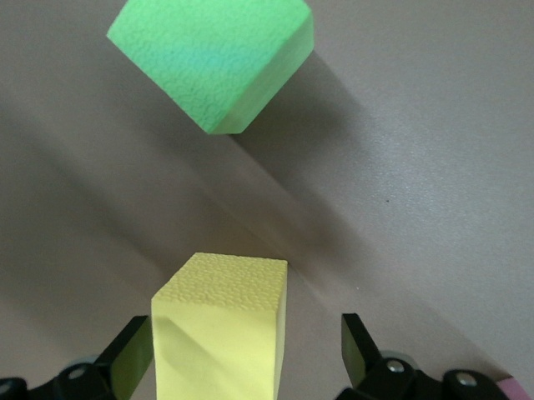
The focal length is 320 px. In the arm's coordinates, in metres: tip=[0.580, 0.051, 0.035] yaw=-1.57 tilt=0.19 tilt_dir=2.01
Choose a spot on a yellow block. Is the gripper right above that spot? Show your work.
Yellow block: pixel (221, 329)
Going straight down, the gripper lands at: (247, 318)
Offset right in the picture ≈ -0.007 m
Offset up in the picture ≈ 0.006 m (measured parallel to the ground, though from here the point appears below the landing spot)
Picture right, in the arm's axes = (cos(yaw), sin(yaw)) = (cos(-1.57), sin(-1.57)) = (0.001, -1.000)
Picture up, in the arm's axes = (-sin(yaw), cos(yaw)) = (1.000, 0.001)
Move = offset right × picture right + offset up × picture up = -0.007 × (0.001, -1.000) + 0.006 × (1.000, 0.001) = (0.006, 0.007) m
Goal = tip + move = (0.580, 0.051) + (0.006, 0.007) = (0.586, 0.058) m
Distance to move = √(0.006² + 0.007²) = 0.009 m
Lined up (within 0.02 m)? 0.009 < 0.02, so yes
